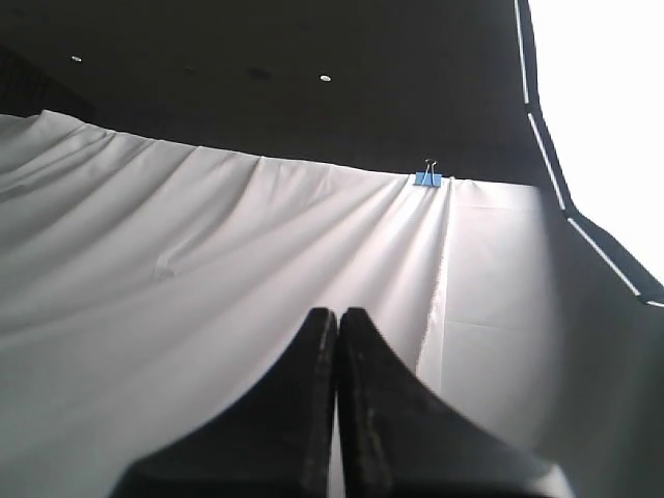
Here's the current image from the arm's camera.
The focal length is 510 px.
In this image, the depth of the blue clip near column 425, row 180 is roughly 38 in.
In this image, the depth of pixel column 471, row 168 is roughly 92 in.
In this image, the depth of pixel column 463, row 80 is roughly 84 in.
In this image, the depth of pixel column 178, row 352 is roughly 34 in.
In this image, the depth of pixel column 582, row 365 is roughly 34 in.
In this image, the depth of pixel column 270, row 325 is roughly 35 in.
